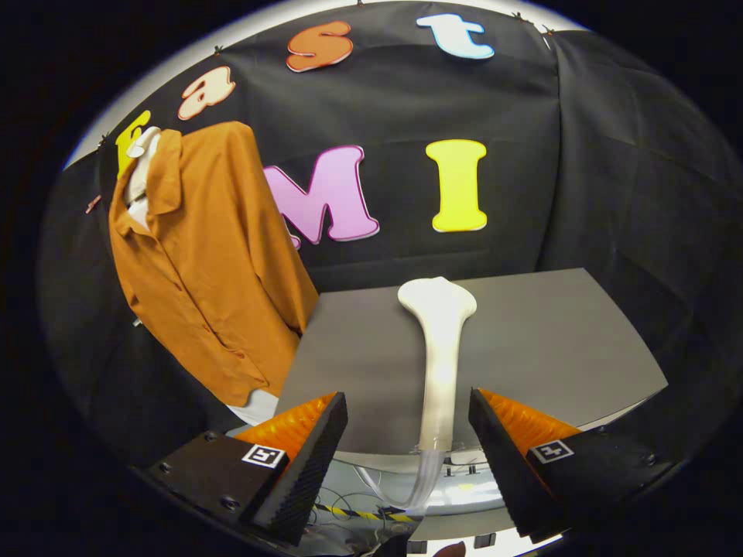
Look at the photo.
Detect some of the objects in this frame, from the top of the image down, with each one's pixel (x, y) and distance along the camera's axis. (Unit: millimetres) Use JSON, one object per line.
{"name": "yellow letter I", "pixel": [457, 160], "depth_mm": 582}
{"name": "purple letter M", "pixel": [334, 187], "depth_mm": 625}

